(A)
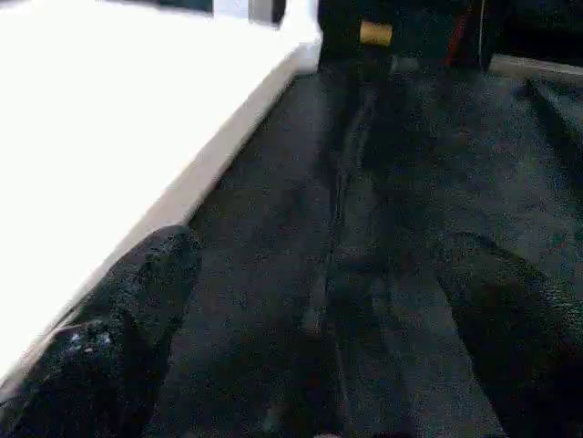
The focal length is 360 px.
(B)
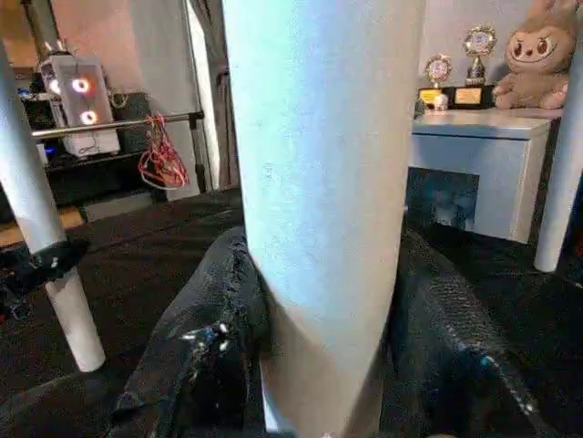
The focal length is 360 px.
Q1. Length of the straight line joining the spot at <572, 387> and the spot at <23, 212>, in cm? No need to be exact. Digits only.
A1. 51

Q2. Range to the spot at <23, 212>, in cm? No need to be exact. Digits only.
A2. 30

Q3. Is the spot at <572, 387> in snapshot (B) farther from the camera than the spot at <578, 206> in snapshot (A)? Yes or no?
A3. yes

